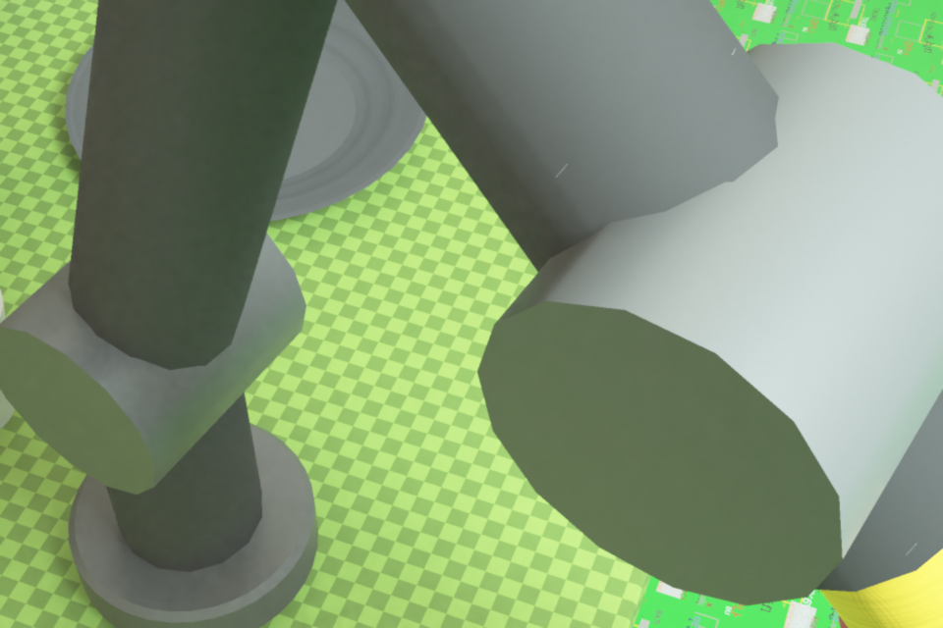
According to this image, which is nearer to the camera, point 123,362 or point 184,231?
point 184,231

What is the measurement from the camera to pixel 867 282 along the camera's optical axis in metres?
0.357

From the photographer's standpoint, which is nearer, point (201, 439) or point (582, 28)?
point (582, 28)

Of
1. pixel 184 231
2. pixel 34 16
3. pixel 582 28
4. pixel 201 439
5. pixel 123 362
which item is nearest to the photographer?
pixel 582 28

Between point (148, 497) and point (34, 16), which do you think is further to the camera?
point (34, 16)

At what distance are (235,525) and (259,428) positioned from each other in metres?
0.083

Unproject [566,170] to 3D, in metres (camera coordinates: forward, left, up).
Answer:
(0.372, -0.022, 0.034)

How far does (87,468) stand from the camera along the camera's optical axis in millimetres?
720

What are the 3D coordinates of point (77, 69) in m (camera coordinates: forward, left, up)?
(1.072, 0.269, 0.167)

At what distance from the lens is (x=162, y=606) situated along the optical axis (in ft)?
2.594

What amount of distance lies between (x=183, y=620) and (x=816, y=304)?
51.8cm

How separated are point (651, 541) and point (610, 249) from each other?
0.082 metres

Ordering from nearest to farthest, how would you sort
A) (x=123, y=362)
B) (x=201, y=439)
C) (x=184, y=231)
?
(x=184, y=231), (x=123, y=362), (x=201, y=439)

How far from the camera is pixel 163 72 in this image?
0.497 metres

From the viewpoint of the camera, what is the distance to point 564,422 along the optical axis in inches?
15.12

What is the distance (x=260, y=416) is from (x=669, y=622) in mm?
1001

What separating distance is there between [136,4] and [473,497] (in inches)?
17.87

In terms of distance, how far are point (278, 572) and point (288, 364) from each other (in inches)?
6.55

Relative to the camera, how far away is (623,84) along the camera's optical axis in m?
0.367

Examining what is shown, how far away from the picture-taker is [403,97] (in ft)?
3.491

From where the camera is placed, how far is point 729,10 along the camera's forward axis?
250.9 cm

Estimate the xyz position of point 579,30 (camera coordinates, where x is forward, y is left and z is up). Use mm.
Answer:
(367, -25, 66)

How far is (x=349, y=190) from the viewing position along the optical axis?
0.999 meters
